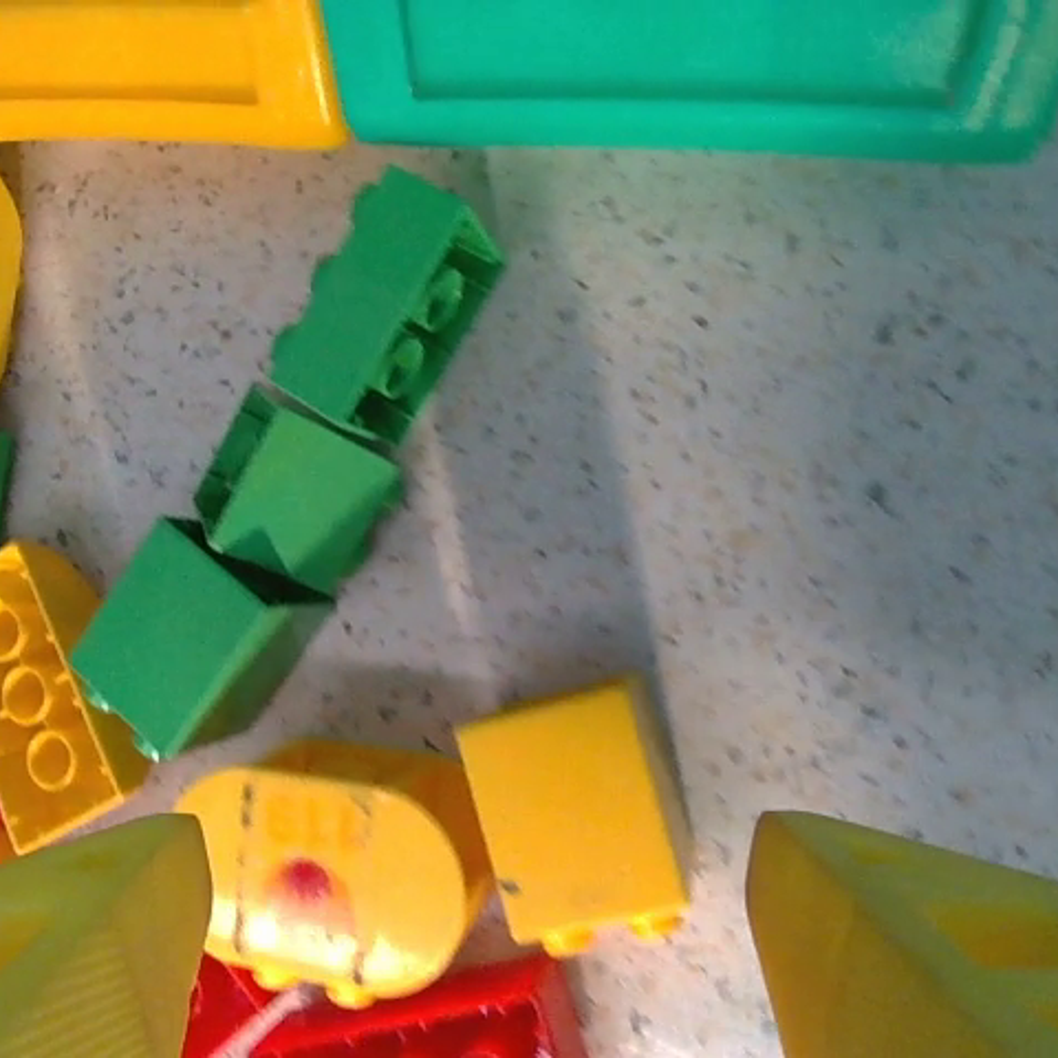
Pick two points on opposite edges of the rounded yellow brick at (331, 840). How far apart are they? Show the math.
True size ~ 5.4 cm
Edges: (310, 742), (367, 1005)
Size in the image = sqrt((367 - 310)**2 + (1005 - 742)**2) = 269 px
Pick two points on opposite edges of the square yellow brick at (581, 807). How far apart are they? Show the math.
True size ~ 3.9 cm
Edges: (552, 698), (613, 926)
Size in the image = sqrt((613 - 552)**2 + (926 - 698)**2) = 236 px
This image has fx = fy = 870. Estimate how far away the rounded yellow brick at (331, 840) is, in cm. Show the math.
Depth = focal length * true size / size in the image = 870 * 5.4 / 269 = 17.5 cm
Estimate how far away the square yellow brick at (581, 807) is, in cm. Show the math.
Depth = focal length * true size / size in the image = 870 * 3.9 / 236 = 14.4 cm
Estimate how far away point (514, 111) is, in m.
0.154
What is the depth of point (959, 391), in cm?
16.2
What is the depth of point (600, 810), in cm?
14.7
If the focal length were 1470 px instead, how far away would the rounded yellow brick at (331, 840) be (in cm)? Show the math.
Depth = focal length * true size / size in the image = 1470 * 5.4 / 269 = 29.5 cm
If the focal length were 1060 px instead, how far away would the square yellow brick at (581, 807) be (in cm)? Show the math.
Depth = focal length * true size / size in the image = 1060 * 3.9 / 236 = 17.5 cm
